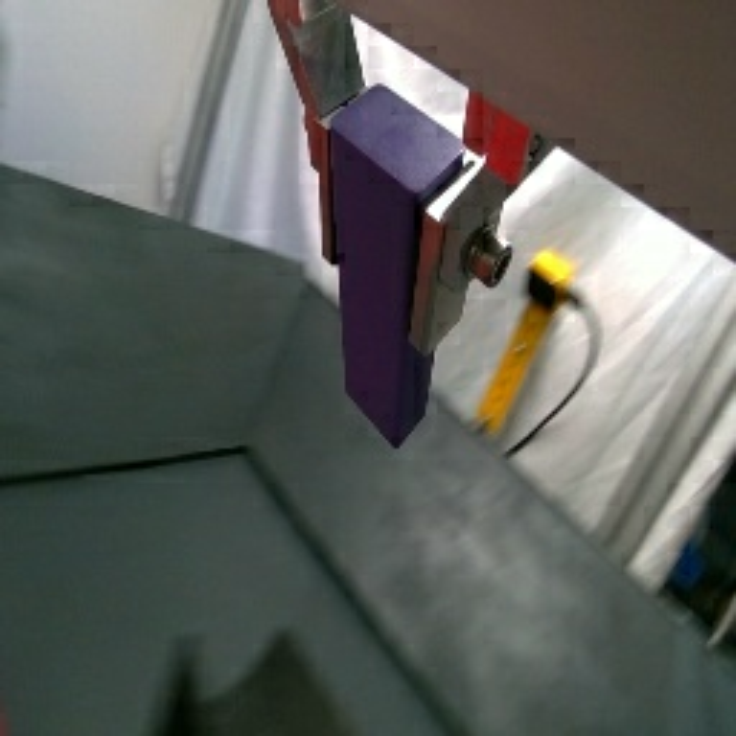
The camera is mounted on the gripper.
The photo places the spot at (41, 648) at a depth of 12 inches.
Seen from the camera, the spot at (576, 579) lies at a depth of 18 inches.
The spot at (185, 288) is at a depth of 20 inches.
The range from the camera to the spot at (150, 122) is 37 inches.
